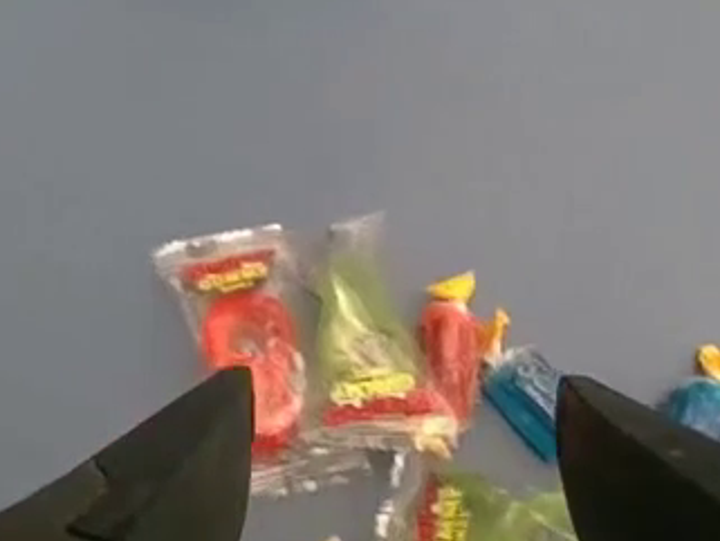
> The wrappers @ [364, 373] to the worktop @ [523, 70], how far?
13.0 cm
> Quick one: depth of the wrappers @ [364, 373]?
Somewhere near 18.1 cm.
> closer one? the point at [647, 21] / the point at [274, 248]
Should be the point at [274, 248].
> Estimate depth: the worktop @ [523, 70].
I'd say 25.0 cm.
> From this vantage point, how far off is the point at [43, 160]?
It's about 23.0 cm away.
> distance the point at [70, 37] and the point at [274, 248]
It comes to 11.6 cm.
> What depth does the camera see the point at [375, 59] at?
The camera is 25.2 cm from the point at [375, 59].
